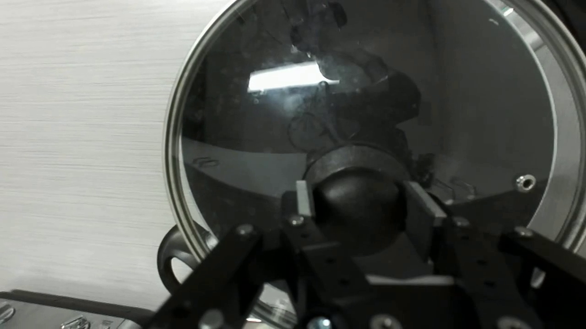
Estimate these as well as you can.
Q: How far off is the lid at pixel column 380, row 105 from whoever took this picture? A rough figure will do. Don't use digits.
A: nineteen centimetres
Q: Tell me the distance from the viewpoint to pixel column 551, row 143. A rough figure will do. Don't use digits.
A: eighteen centimetres
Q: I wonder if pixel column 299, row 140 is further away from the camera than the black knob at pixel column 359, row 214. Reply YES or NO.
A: YES
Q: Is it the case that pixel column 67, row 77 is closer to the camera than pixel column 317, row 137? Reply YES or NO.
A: NO
